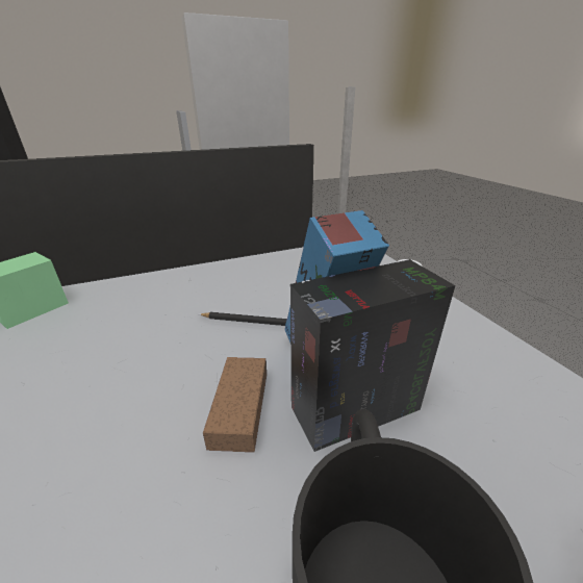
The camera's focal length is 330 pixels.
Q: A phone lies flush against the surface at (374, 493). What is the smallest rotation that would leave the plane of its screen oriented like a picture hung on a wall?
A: About 0°
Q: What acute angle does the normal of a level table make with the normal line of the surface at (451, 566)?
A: About 90°
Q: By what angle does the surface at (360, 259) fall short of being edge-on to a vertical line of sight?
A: About 22°
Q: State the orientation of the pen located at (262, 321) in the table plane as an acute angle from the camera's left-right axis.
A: About 9°
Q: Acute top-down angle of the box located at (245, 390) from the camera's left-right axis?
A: About 87°
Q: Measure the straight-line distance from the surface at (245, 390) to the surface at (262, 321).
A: About 4.5 in
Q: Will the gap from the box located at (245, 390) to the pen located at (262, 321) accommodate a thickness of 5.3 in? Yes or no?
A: No
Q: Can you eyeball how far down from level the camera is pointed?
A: About 30°
